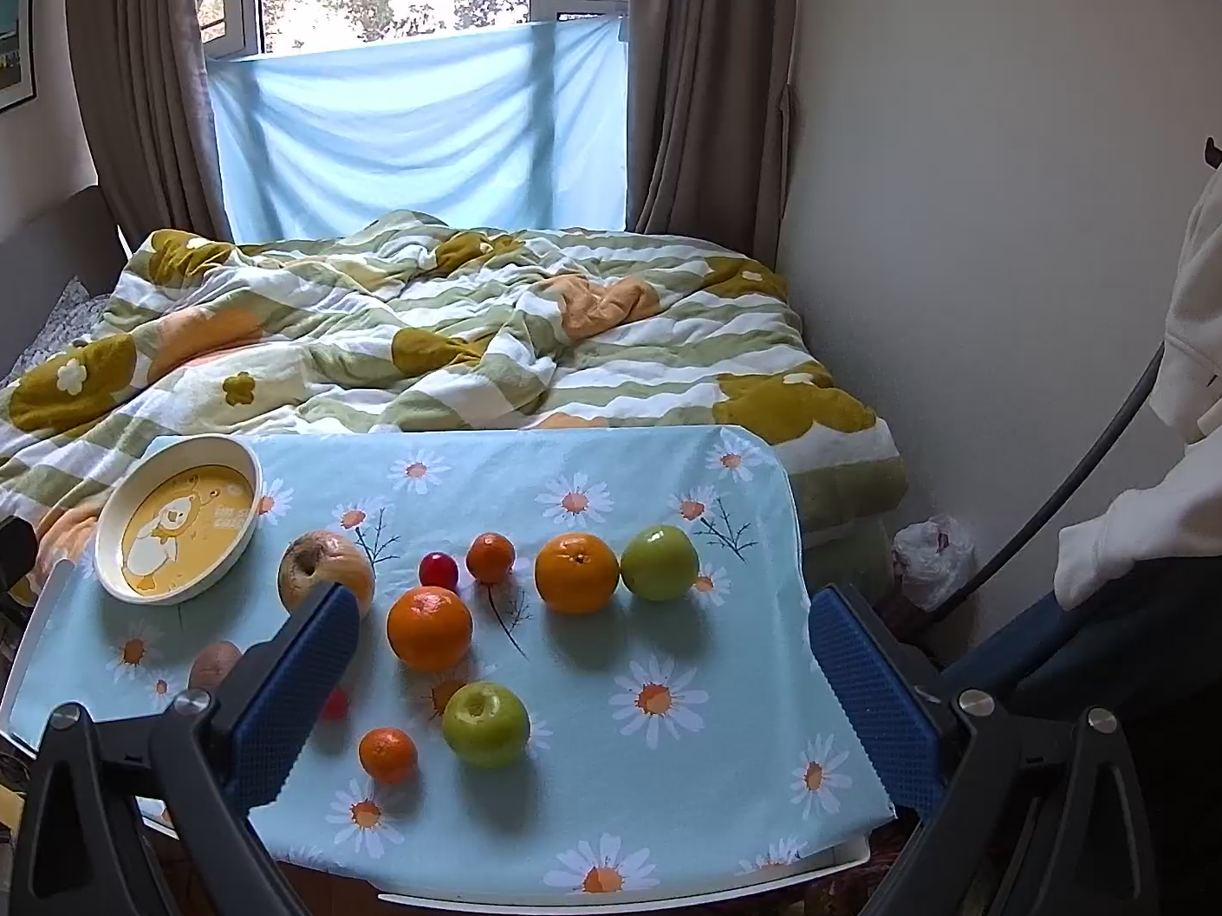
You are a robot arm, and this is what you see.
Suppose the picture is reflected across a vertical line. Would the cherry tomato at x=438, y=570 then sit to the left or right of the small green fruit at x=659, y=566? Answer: right
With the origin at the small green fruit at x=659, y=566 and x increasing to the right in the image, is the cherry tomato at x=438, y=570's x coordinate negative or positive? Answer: negative
